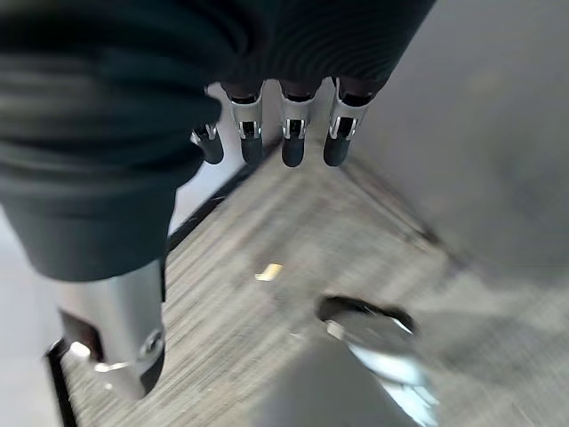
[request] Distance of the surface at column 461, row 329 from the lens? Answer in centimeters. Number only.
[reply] 50.6
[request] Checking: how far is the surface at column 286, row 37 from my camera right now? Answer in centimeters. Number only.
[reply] 7.0
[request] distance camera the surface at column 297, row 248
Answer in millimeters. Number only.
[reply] 671
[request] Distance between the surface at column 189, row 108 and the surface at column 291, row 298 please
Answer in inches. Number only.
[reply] 24.6
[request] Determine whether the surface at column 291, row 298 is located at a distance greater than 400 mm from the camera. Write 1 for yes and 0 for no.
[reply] 1
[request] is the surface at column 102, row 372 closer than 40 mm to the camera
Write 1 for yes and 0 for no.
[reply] 0
